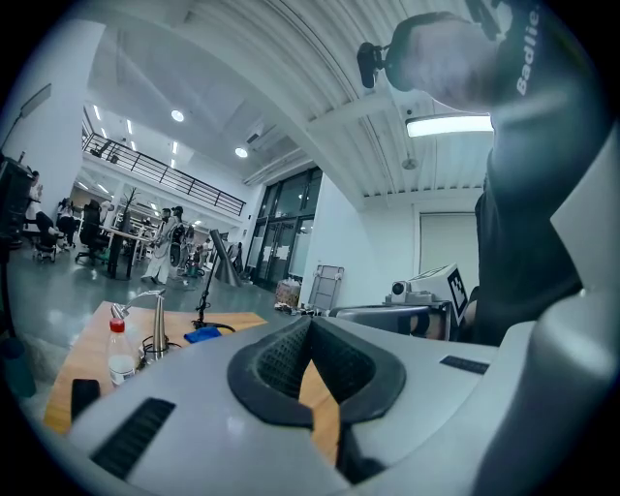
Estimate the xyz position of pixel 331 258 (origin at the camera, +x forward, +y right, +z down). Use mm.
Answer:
(3050, 454, 235)

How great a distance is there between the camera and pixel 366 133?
1.441 metres

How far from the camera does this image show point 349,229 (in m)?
2.978

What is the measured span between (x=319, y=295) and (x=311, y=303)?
0.256m

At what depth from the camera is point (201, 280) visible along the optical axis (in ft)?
10.047

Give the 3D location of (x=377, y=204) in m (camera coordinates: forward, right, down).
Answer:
(2.719, 1.343, -0.847)

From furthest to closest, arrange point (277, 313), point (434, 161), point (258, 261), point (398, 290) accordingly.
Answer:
point (258, 261)
point (277, 313)
point (434, 161)
point (398, 290)

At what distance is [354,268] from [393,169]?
1873 mm

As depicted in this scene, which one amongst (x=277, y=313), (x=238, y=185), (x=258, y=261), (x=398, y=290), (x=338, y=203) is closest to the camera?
(x=398, y=290)

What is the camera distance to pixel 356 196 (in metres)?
2.584

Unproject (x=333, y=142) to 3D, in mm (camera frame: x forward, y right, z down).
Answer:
(1671, 308, -1372)

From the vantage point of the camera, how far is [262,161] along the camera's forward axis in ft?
13.828

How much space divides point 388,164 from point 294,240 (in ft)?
9.050

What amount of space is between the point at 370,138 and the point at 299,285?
122.61 inches

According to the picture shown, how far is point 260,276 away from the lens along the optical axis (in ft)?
13.806

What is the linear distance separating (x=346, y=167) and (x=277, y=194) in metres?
2.968

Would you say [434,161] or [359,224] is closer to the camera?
[434,161]

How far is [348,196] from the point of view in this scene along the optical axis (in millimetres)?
2515

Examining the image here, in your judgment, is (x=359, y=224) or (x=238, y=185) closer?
(x=359, y=224)

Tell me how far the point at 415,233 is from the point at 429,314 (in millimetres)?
2776

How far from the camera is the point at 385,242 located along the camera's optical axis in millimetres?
2537

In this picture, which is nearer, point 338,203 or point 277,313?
point 277,313

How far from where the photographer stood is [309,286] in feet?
10.383
